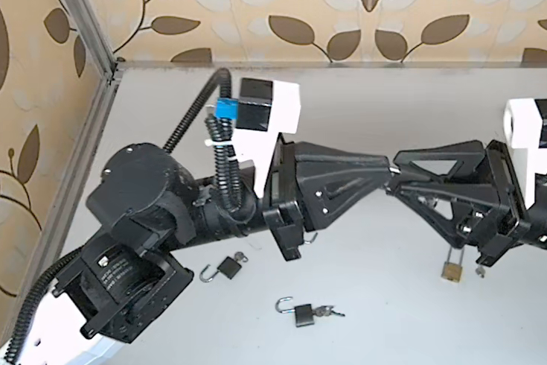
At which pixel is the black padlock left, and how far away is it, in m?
(230, 266), 0.934 m
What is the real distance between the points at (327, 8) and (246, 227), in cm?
75.8
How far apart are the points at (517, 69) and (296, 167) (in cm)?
93.2
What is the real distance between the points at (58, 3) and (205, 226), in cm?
83.8
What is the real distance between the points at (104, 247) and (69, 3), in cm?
82.2
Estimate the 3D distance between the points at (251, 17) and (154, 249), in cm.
80.7
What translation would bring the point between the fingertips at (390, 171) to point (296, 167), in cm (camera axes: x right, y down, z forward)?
-8.0, -0.5, -1.8
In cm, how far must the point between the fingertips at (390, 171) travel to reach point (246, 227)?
13.1
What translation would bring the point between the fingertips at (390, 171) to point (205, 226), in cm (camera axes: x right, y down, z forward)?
-15.6, 4.5, -1.4
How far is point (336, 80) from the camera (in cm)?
123.4
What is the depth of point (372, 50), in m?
1.240
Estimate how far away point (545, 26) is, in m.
1.189
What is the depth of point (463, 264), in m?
0.933
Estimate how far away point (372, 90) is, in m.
1.232
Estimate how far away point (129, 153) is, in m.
0.415
